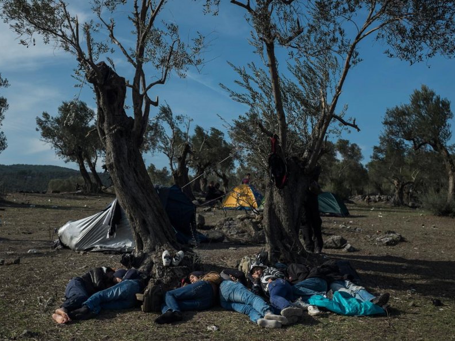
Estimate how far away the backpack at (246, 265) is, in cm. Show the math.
Edge pixels: (251, 256), (241, 271)
Actual span ≈ 30.1 cm
Apparent span = √((251 - 241)² + (271 - 256)²) = 18 px
Focal length ≈ 480 px
Distance = focal length · actual span / apparent span = 480 · 30.1 / 18 = 802.7 cm
